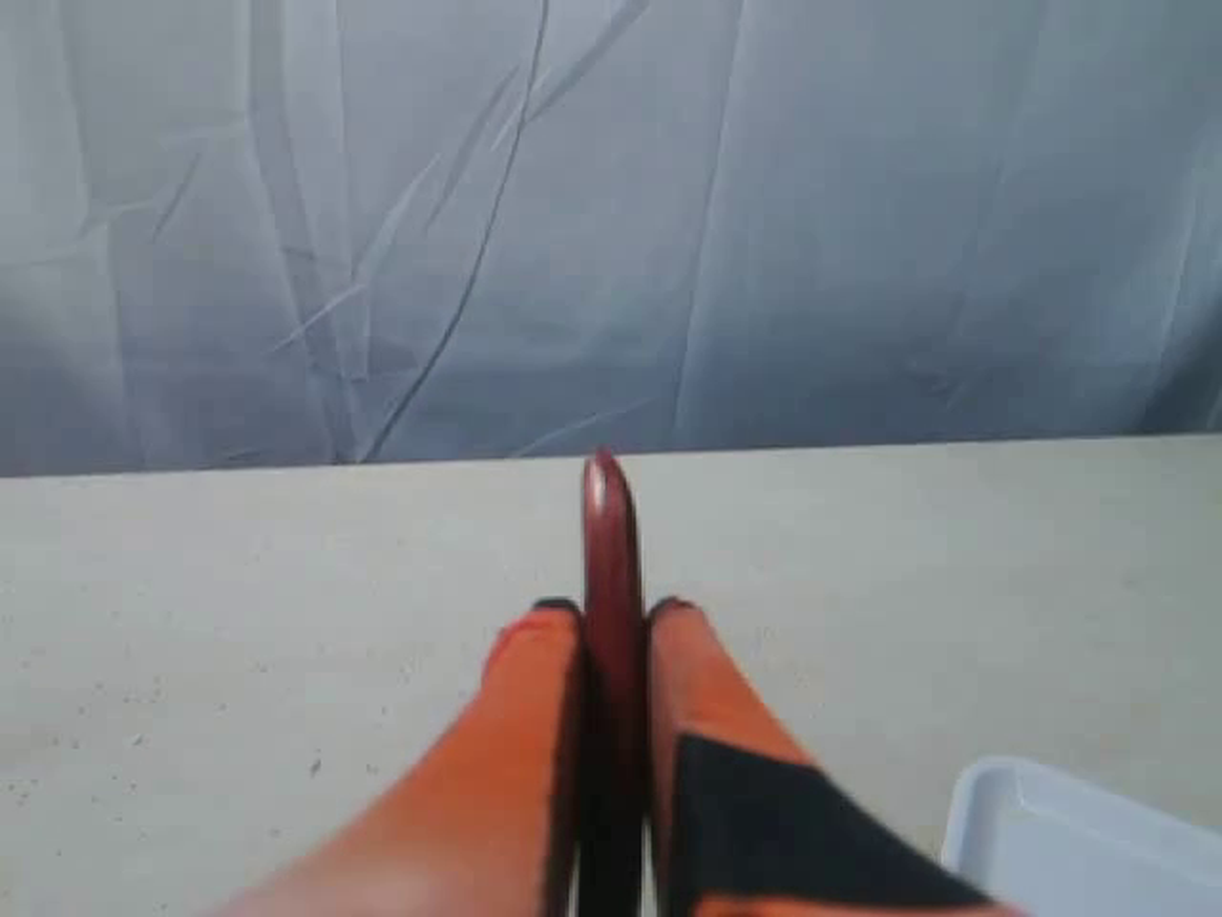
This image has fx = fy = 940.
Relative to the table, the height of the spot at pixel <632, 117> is 20.1 cm.
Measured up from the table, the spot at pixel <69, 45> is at 20.5 cm.
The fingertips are 19.5 cm off the table.
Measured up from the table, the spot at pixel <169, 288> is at 6.3 cm.
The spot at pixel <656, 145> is 18.4 cm above the table.
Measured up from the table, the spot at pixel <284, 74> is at 20.3 cm.
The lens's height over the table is 27.2 cm.
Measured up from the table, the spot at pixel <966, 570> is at 0.0 cm.
